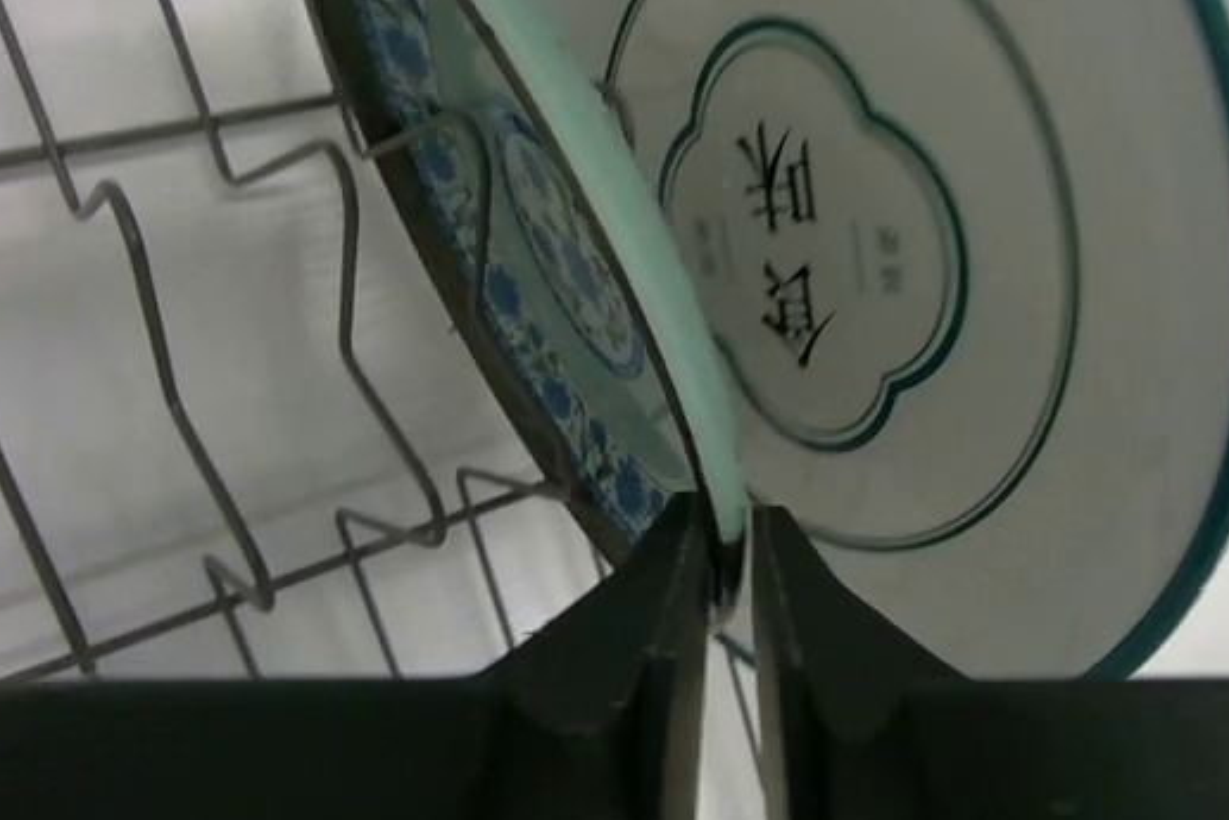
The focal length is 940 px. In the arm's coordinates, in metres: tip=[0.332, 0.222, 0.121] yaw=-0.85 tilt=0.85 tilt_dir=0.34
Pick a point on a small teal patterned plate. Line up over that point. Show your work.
Small teal patterned plate: at (519, 188)
Going straight down, the gripper lands at: (603, 462)
Error right in the image ≈ -0.017 m
Error up in the image ≈ 0.061 m
Image right, in the arm's axes = (cos(yaw), sin(yaw)) = (cos(-0.85), sin(-0.85)) = (0.660, -0.751)
Image up, in the arm's axes = (-sin(yaw), cos(yaw)) = (0.751, 0.660)
Move = error right × image right + error up × image up = -0.017 × (0.660, -0.751) + 0.061 × (0.751, 0.660) = (0.035, 0.053) m
Target = tip + move = (0.332, 0.222) + (0.035, 0.053) = (0.367, 0.275) m
Length of the move = √(0.035² + 0.053²) = 0.064 m
Lined up before moving (within 0.02 m)? 0.064 ≥ 0.02, so no
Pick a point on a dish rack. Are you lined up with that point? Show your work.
Dish rack: at (243, 581)
Going straight down, the gripper lands at: (603, 462)
Error right in the image ≈ -0.080 m
Error up in the image ≈ -0.035 m
Image right, in the arm's axes = (cos(yaw), sin(yaw)) = (cos(-0.85), sin(-0.85)) = (0.660, -0.751)
Image up, in the arm's axes = (-sin(yaw), cos(yaw)) = (0.751, 0.660)
Move = error right × image right + error up × image up = -0.080 × (0.660, -0.751) + (-0.035) × (0.751, 0.660) = (-0.079, 0.037) m
Target = tip + move = (0.332, 0.222) + (-0.079, 0.037) = (0.253, 0.259) m
Length of the move = √((-0.079)² + 0.037²) = 0.087 m
Lined up (within 0.02 m)? 0.087 ≥ 0.02, so no
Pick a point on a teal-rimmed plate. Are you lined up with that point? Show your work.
Teal-rimmed plate: at (921, 51)
Going straight down, the gripper lands at: (603, 462)
Error right in the image ≈ 0.033 m
Error up in the image ≈ 0.076 m
Image right, in the arm's axes = (cos(yaw), sin(yaw)) = (cos(-0.85), sin(-0.85)) = (0.660, -0.751)
Image up, in the arm's axes = (-sin(yaw), cos(yaw)) = (0.751, 0.660)
Move = error right × image right + error up × image up = 0.033 × (0.660, -0.751) + 0.076 × (0.751, 0.660) = (0.079, 0.025) m
Target = tip + move = (0.332, 0.222) + (0.079, 0.025) = (0.411, 0.247) m
Length of the move = √(0.079² + 0.025²) = 0.083 m
Lined up (within 0.02 m)? 0.083 ≥ 0.02, so no
